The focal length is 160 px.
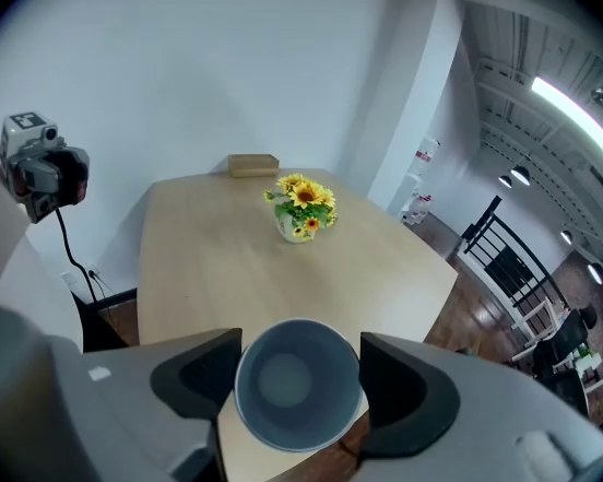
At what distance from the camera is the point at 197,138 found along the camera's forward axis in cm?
59.4

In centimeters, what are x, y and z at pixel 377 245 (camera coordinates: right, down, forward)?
(26.9, 1.3, 55.6)

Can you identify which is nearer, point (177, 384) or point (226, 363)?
point (177, 384)

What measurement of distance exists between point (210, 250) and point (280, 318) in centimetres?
24.3

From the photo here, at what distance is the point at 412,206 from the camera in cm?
227.3

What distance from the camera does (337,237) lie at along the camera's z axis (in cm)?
53.6

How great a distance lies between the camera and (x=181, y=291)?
28.6 centimetres

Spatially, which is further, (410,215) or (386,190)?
(410,215)

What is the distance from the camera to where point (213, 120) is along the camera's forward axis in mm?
588

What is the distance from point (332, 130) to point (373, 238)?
790 millimetres

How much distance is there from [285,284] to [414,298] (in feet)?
1.221

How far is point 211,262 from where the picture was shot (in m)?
0.356

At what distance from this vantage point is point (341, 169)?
1.224m

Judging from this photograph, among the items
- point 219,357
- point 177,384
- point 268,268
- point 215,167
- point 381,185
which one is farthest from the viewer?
point 381,185

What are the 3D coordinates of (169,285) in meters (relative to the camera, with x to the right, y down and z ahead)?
(-0.280, 0.091, 0.286)

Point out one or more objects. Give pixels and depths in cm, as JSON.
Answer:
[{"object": "paper cup", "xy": [297, 399], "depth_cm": 8.2}]

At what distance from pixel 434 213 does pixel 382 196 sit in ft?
12.593

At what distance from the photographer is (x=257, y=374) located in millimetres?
81
